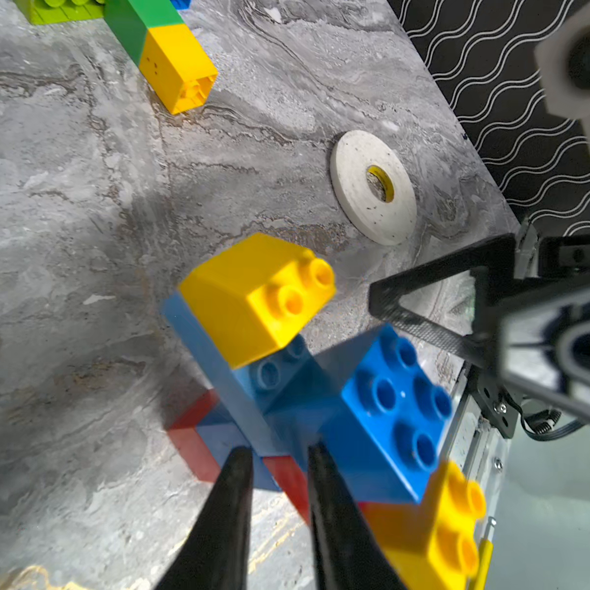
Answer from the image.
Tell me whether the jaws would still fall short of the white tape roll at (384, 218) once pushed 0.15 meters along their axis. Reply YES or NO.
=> YES.
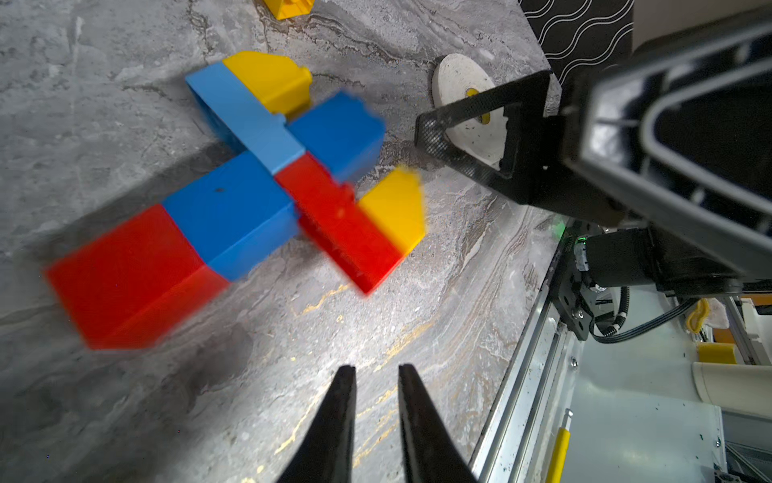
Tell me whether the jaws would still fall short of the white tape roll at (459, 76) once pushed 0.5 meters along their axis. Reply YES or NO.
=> NO.
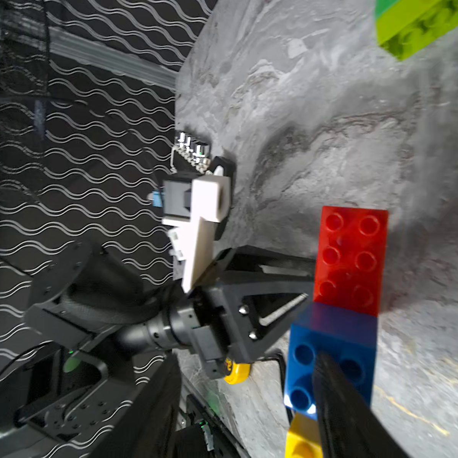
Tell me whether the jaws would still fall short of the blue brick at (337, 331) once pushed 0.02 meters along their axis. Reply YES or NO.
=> NO.
